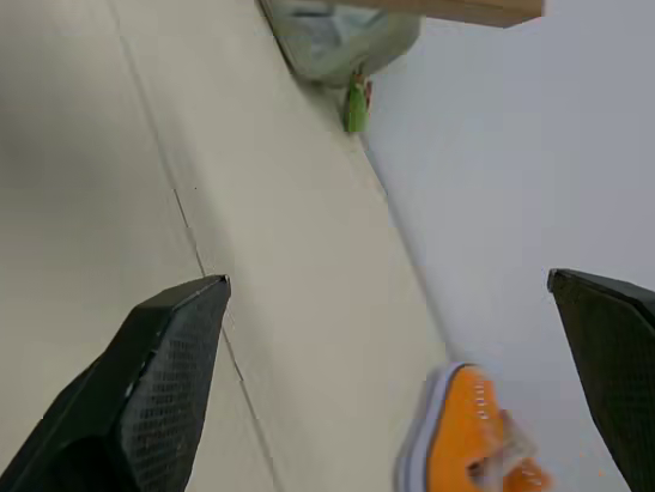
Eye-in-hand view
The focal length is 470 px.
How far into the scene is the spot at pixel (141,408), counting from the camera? 6.3 cm.
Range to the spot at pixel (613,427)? 7.7 cm.
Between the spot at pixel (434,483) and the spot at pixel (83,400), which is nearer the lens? The spot at pixel (83,400).
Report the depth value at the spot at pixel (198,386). 8.5 cm.
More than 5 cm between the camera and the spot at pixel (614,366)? Yes.
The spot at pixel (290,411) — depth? 30.2 cm.
